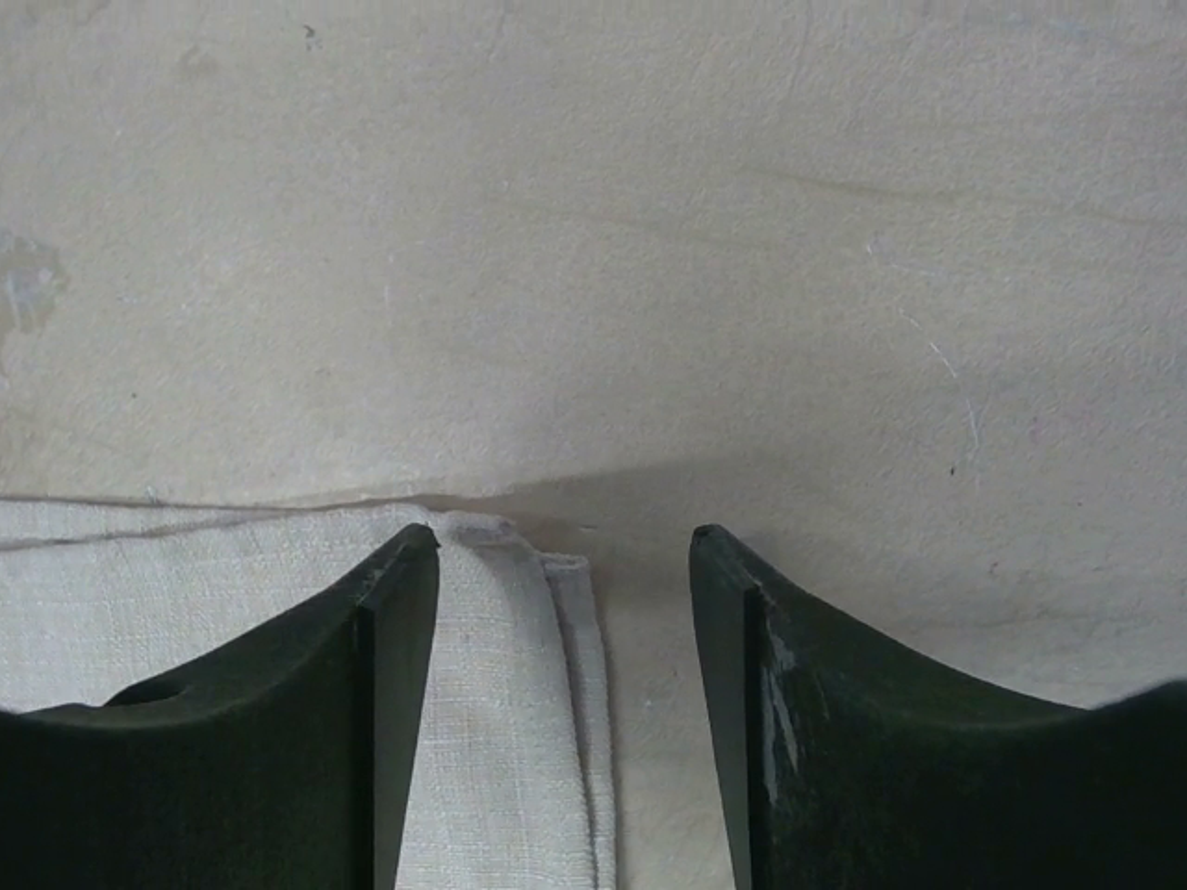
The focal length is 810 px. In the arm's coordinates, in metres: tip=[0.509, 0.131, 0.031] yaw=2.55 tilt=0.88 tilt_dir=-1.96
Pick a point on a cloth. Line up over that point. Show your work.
Cloth: at (23, 601)
Where the gripper would land: (583, 529)
Gap right in the image ≈ -0.140 m
Gap up in the image ≈ -0.022 m
Image right, in the arm's axes = (cos(yaw), sin(yaw)) = (cos(2.55), sin(2.55)) = (-0.830, 0.558)
Image up, in the arm's axes = (-sin(yaw), cos(yaw)) = (-0.558, -0.830)
Move = gap right × image right + gap up × image up = -0.140 × (-0.830, 0.558) + (-0.022) × (-0.558, -0.830) = (0.128, -0.060) m
New position = tip + move = (0.509, 0.131) + (0.128, -0.060) = (0.637, 0.071) m
Distance to move = √(0.128² + (-0.060)²) = 0.141 m
Lined up before moving (within 0.02 m)? 0.141 ≥ 0.02, so no
